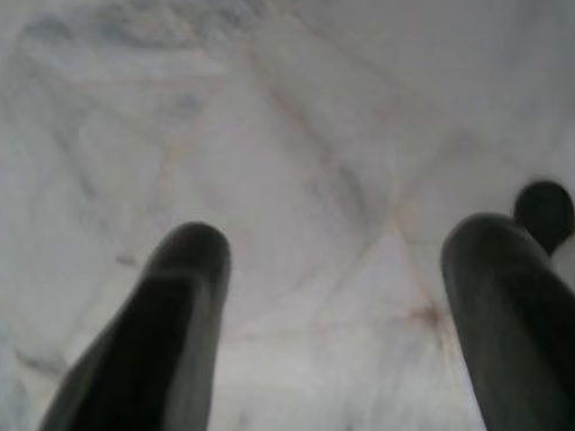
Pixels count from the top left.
Question: Q: distance between the spot at pixel 427,316 and the spot at pixel 517,235?
A. 171.5 centimetres
B. 305.8 centimetres
C. 96.2 centimetres
D. 53.9 centimetres
Answer: D.

Question: Q: distance between the spot at pixel 529,107 and the spot at pixel 191,333?
A. 58.5 centimetres
B. 26.7 centimetres
C. 39.5 centimetres
Answer: A.

Question: Q: distance between the spot at pixel 277,347 and the spot at pixel 392,223?
A. 23.1 centimetres
B. 10.9 centimetres
Answer: A.

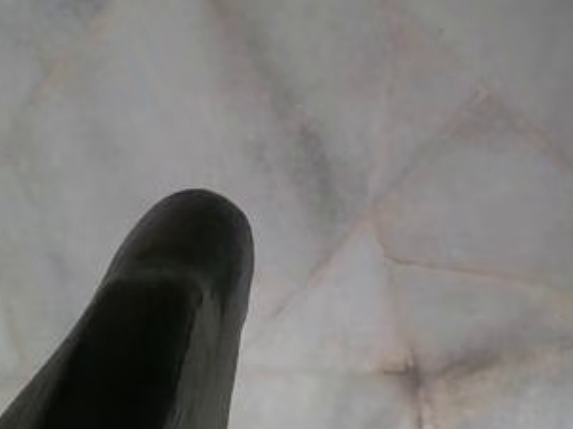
Question: Q: distance between the spot at pixel 572,237 and the spot at pixel 310,16?
A. 27.1 centimetres
B. 56.5 centimetres
Answer: A.

Question: Q: distance between the spot at pixel 524,367 and the spot at pixel 23,216?
A. 46.0 centimetres
B. 68.3 centimetres
Answer: A.

Question: Q: distance between the spot at pixel 10,367 and the spot at pixel 526,52?
A. 118.1 centimetres
B. 54.4 centimetres
C. 556.6 centimetres
D. 256.4 centimetres
Answer: B.

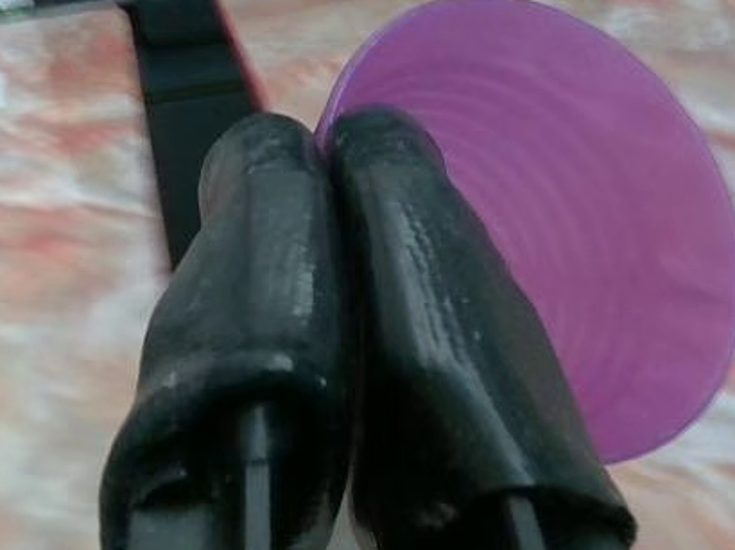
Question: Q: distance between the spot at pixel 121,357 and the spot at pixel 554,509?
A. 25.5 centimetres
B. 39.2 centimetres
C. 93.1 centimetres
D. 60.4 centimetres
Answer: A.

Question: Q: distance between the spot at pixel 49,70 and the spot at pixel 642,248?
A. 110.3 centimetres
B. 219.1 centimetres
C. 55.5 centimetres
Answer: C.

Question: Q: distance between the spot at pixel 662,498 and the spot at pixel 558,103?
A. 1.5 centimetres
B. 3.3 centimetres
C. 14.9 centimetres
D. 7.0 centimetres
Answer: C.

